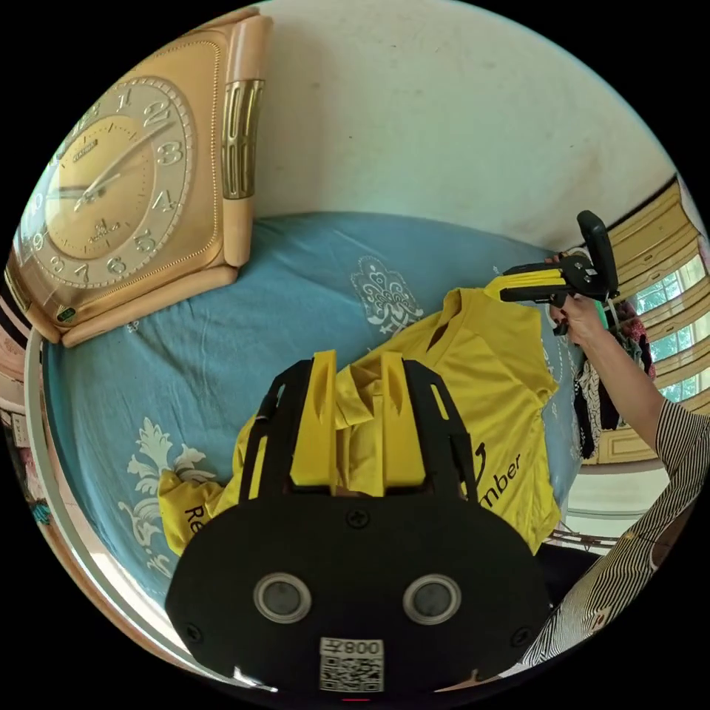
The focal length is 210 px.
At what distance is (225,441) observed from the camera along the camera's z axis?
0.226 m

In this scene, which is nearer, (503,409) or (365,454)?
(365,454)

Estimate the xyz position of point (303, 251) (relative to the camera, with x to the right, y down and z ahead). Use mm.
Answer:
(-91, -186, 319)

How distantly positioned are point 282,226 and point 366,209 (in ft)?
0.635

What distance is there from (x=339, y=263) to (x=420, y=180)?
28.3 centimetres

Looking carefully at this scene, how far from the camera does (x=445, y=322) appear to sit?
1.184ft

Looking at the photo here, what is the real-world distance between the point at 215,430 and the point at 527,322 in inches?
30.11

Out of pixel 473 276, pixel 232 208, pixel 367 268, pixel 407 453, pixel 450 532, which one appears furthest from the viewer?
pixel 473 276

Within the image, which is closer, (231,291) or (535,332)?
(231,291)

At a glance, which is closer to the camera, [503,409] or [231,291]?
[231,291]

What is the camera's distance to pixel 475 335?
388mm

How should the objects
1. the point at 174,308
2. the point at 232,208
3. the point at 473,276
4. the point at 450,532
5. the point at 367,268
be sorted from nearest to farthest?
the point at 450,532 < the point at 232,208 < the point at 174,308 < the point at 367,268 < the point at 473,276

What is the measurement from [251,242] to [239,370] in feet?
0.711

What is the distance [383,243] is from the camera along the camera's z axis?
379 millimetres

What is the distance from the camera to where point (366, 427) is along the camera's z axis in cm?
28.1

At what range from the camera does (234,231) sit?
0.203 metres

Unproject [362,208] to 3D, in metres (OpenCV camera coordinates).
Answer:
(0.011, -0.331, 0.383)

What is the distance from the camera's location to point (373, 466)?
27.3cm

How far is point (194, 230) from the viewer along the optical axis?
19.2 cm

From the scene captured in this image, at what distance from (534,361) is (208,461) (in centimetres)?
75.3

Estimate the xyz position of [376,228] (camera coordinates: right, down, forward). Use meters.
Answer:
(0.040, -0.278, 0.387)

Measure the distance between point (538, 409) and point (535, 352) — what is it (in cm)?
16.9

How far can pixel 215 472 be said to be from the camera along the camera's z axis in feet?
0.693
